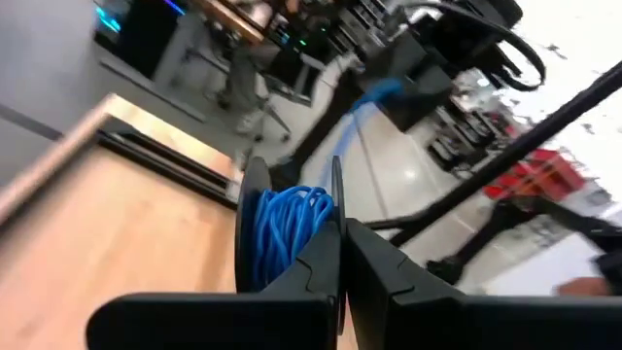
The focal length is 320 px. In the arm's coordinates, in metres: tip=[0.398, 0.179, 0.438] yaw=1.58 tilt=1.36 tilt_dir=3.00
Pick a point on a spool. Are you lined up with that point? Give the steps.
Spool: at (284, 230)
Where the gripper would land, going straight down: below the image
Error right in the image ≈ -0.014 m
Error up in the image ≈ 0.006 m
Image right, in the arm's axes = (cos(yaw), sin(yaw)) = (cos(1.58), sin(1.58)) = (-0.009, 1.000)
Image up, in the arm's axes = (-sin(yaw), cos(yaw)) = (-1.000, -0.009)
Move = error right * image right + error up * image up = -0.014 * (-0.009, 1.000) + 0.006 * (-1.000, -0.009) = (-0.006, -0.014) m
New position = tip + move = (0.398, 0.179) + (-0.006, -0.014) = (0.392, 0.165) m
Distance to move = sqrt((-0.006)^2 + (-0.014)^2) = 0.015 m
Lined up (within 0.02 m)? 0.015 < 0.02, so yes
